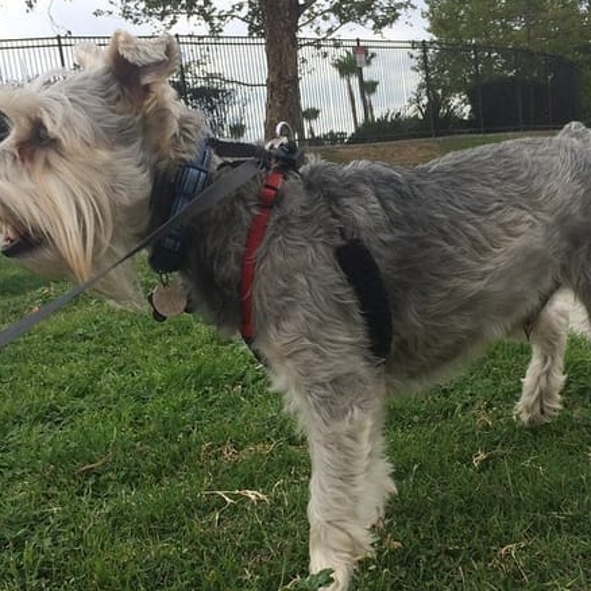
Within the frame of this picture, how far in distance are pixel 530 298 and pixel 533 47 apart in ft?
140

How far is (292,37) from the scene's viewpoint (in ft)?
42.0

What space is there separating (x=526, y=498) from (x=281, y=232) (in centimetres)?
166

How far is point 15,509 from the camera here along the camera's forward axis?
3492mm

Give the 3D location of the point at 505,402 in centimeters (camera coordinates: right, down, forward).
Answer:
(130, 67, 461)

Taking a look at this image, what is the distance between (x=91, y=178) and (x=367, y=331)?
1290 millimetres

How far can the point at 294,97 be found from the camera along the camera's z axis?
13.1 metres

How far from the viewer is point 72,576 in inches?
117

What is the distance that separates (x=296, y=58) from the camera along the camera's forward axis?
13.0 metres

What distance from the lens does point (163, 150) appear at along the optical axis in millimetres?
3080

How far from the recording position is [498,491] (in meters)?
3.47

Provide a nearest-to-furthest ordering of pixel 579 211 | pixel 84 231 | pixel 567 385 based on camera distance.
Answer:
1. pixel 84 231
2. pixel 579 211
3. pixel 567 385

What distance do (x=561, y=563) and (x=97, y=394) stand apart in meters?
3.34

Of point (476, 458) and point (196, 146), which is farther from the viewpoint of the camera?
point (476, 458)

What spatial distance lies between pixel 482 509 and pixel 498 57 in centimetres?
2964

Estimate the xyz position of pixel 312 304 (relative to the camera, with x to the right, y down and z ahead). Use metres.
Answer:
(0.07, 0.04, 2.95)

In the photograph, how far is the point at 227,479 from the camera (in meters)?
3.73

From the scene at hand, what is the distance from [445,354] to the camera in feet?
11.6

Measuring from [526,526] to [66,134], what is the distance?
251 cm

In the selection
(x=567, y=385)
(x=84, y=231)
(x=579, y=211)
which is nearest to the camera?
(x=84, y=231)

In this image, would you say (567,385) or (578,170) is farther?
(567,385)

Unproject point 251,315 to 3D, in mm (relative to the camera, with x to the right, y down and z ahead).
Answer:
(-179, 80, 2987)

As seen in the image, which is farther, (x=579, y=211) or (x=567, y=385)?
(x=567, y=385)
